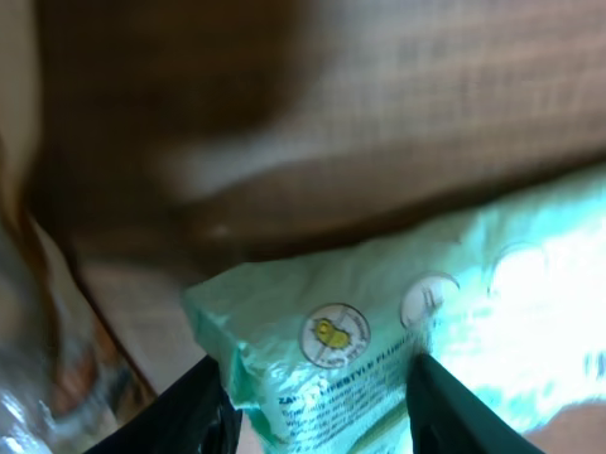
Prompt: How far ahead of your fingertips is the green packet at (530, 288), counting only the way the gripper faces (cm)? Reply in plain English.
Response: Looking down the gripper's axis, the fingertips are behind the green packet at (530, 288) by 1 centimeter.

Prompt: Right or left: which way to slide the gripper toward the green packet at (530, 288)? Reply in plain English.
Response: The green packet at (530, 288) lies to the gripper's right.

